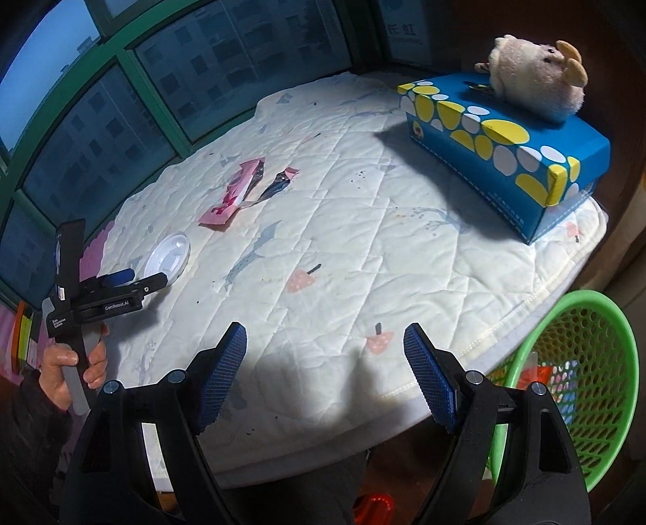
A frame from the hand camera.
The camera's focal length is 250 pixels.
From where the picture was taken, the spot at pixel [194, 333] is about 23.3 cm away.
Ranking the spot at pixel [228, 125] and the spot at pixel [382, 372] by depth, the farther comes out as the spot at pixel [228, 125].
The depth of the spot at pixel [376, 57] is 56.4 cm.
